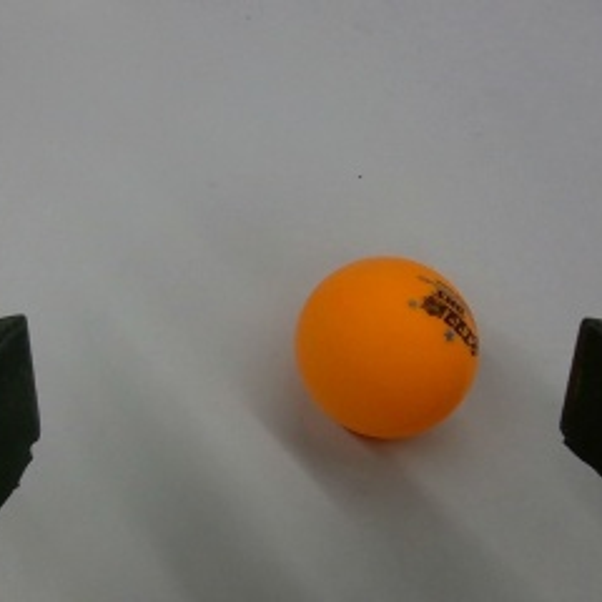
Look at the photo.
Could you tell me the width of the ball at pixel (387, 347)? [mm] A rough figure will do. Return JSON.
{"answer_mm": 37}
Find the distance between the ball at pixel (387, 347) and the camera. [mm] A rough figure will do. Return JSON.
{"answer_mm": 105}
